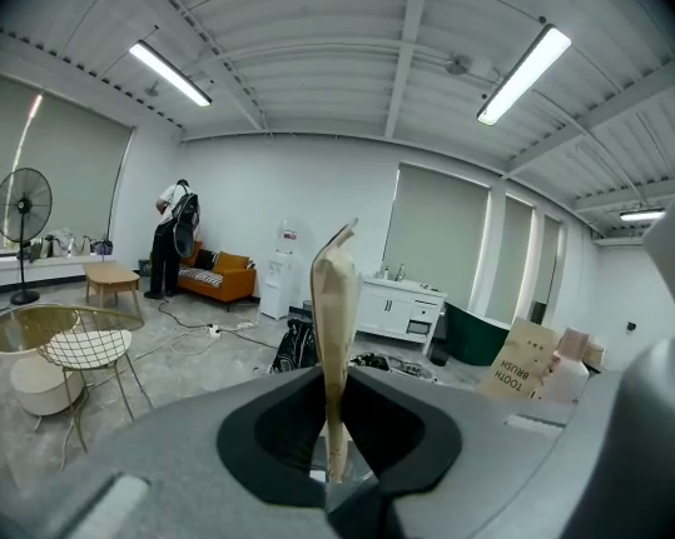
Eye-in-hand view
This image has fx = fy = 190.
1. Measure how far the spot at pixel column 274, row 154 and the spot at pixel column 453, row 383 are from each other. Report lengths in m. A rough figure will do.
Approx. 3.9 m.
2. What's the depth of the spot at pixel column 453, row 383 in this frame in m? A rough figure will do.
Approx. 1.5 m.
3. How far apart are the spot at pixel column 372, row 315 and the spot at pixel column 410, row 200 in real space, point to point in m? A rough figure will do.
Approx. 1.8 m.
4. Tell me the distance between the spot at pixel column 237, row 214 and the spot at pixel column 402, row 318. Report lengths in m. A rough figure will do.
Approx. 2.9 m.
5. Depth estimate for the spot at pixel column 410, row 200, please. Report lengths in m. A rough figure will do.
Approx. 2.7 m.
